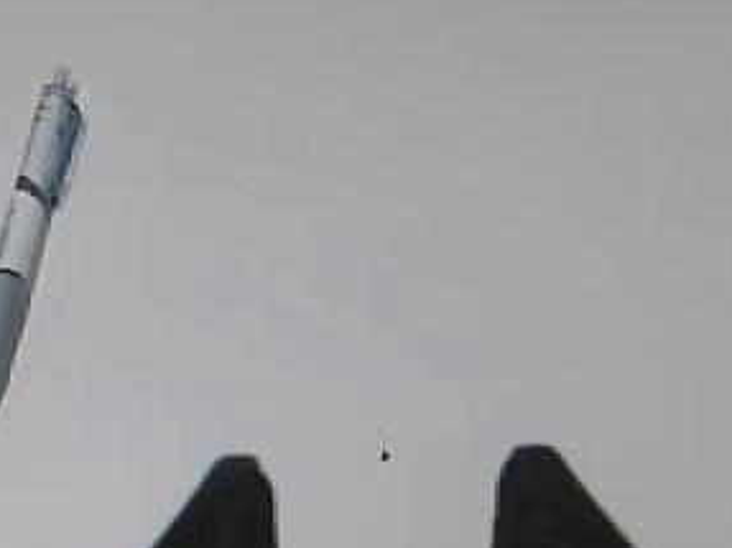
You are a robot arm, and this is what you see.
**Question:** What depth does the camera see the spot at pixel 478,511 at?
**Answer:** 348mm

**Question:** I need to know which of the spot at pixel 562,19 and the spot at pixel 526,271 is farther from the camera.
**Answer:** the spot at pixel 562,19

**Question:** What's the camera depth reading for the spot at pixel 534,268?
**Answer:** 396mm

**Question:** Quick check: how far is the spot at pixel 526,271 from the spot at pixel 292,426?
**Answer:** 91mm

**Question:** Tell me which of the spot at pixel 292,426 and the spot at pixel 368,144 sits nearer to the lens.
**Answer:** the spot at pixel 292,426

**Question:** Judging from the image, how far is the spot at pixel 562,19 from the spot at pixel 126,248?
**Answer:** 184mm

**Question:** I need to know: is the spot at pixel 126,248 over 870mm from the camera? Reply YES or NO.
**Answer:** NO

